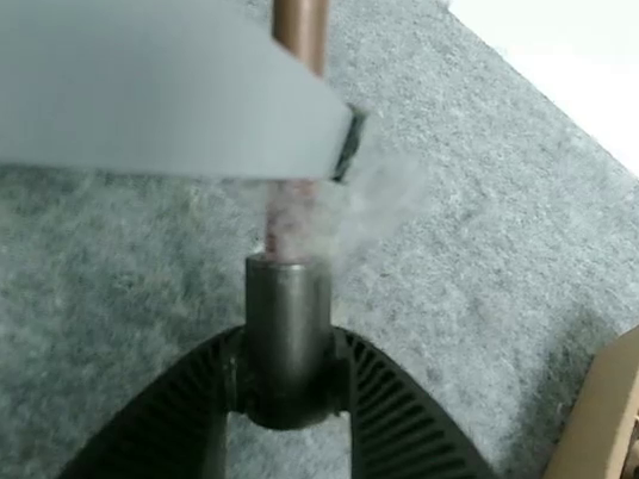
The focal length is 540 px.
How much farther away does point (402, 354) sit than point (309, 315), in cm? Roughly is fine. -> 11 cm.
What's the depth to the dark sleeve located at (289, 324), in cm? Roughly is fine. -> 11 cm.
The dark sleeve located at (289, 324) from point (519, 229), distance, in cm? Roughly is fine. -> 23 cm.
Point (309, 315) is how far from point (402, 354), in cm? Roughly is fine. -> 12 cm.
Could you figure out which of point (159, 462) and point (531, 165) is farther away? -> Point (531, 165).
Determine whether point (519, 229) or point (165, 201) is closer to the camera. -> Point (165, 201).
